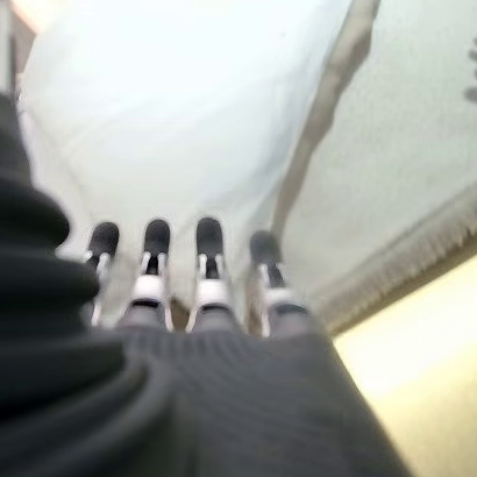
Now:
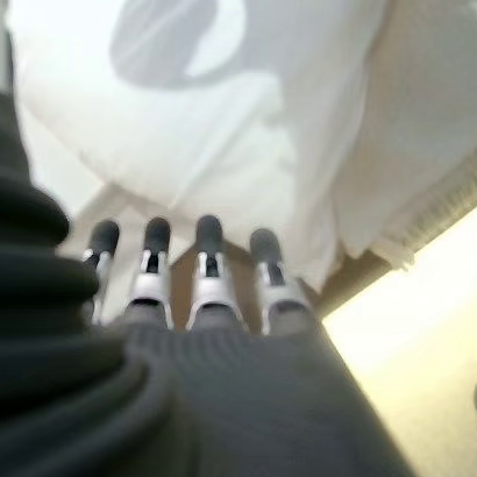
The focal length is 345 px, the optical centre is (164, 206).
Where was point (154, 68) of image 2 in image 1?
[142, 198]
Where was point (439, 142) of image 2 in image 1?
[334, 275]
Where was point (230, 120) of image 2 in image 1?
[183, 242]
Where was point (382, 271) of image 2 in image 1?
hidden
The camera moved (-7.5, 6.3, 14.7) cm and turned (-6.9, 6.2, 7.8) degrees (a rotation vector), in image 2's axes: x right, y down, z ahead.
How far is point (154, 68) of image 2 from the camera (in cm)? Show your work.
Match in image 1: (142, 198)
Lens distortion: small
Without the rotation = (142, 198) rotated by (6.9, -6.2, -7.8) degrees = (100, 162)
Parallax in y = 162 - 68 = 94 px
Pixels from centre = 162 - 206 = -44 px
Depth = (focal length · move down - pixels from centre · move ahead) / parallax = (345 · 6.3 - (-44) · 14.7) / 94 = (2173.5 - (-646.8)) / 94 = 2820.3 / 94 = 30.0 cm
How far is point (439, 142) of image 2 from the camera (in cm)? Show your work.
Match in image 1: (334, 275)
Lens distortion: small
Without the rotation = (334, 275) rotated by (6.9, -6.2, -7.8) degrees = (293, 211)
Parallax in x = 293 - 439 = -146 px
Pixels from centre = 293 - 164 = 129 px
Depth = (focal length · move right - pixels from centre · move ahead) / parallax = (345 · (-7.5) - 129 · 14.7) / (-146) = (-2587.5 - 1896.3) / (-146) = -4483.8 / (-146) = 30.7 cm
